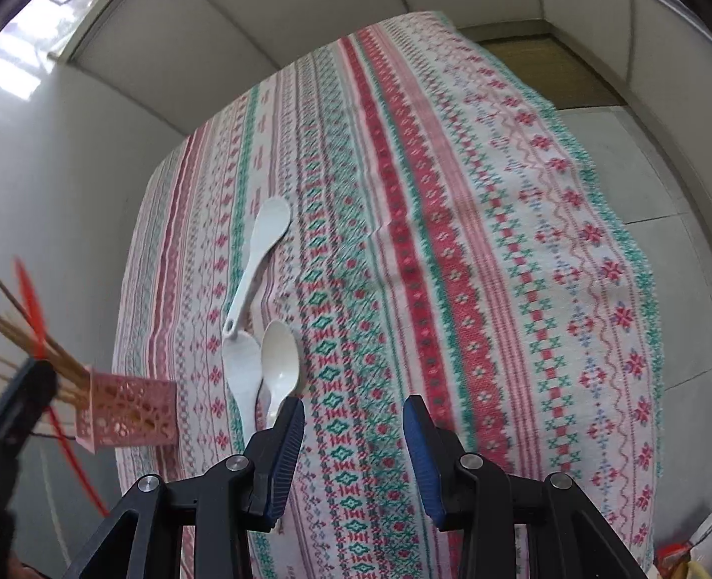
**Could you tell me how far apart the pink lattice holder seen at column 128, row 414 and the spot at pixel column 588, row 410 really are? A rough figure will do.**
0.36 m

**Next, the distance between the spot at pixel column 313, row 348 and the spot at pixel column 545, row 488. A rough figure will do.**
0.18 m

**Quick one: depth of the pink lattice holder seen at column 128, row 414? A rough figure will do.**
0.21 m

